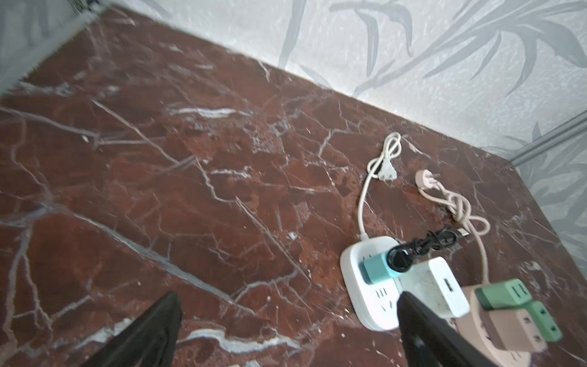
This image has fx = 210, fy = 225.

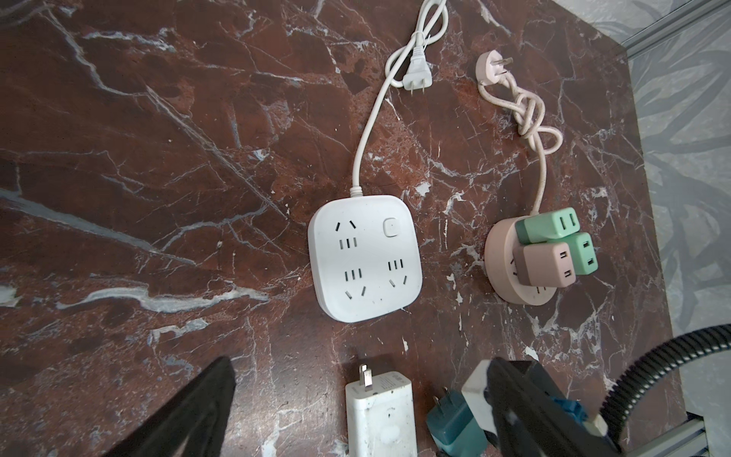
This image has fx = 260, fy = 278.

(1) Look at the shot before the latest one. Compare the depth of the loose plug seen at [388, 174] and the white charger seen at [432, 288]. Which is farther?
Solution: That would be the loose plug.
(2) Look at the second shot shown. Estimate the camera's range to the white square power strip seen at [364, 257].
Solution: Roughly 0.221m from the viewpoint.
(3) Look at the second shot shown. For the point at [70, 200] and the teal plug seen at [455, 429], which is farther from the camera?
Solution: The teal plug seen at [455, 429] is more distant.
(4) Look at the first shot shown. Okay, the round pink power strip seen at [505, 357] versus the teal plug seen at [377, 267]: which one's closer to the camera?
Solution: Going with the teal plug.
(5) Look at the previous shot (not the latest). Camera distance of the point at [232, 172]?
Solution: Around 0.307m.
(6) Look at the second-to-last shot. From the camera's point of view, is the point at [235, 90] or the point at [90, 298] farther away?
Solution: I think the point at [235, 90].
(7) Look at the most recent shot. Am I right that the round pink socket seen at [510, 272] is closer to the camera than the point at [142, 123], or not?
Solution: no
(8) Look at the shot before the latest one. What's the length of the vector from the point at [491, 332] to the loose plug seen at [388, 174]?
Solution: About 0.250m apart.
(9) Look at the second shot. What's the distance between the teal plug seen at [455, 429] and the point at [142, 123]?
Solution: Approximately 0.345m.
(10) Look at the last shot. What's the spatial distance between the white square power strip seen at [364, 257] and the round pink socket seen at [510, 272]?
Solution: Around 0.181m.
